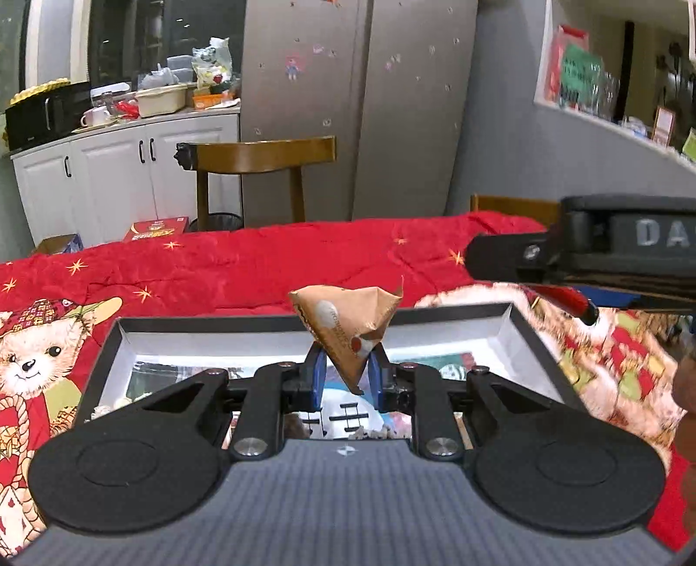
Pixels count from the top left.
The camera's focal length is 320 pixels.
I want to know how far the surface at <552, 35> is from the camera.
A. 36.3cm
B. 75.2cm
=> B.
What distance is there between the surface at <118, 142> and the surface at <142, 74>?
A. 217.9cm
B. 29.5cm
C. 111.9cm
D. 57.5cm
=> D.
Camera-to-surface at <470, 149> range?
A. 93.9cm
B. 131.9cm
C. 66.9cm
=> B.
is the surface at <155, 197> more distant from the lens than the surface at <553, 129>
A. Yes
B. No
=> A.
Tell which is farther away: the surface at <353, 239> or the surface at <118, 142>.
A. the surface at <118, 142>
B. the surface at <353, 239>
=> A.
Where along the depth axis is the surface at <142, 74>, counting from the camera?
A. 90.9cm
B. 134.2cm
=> B.
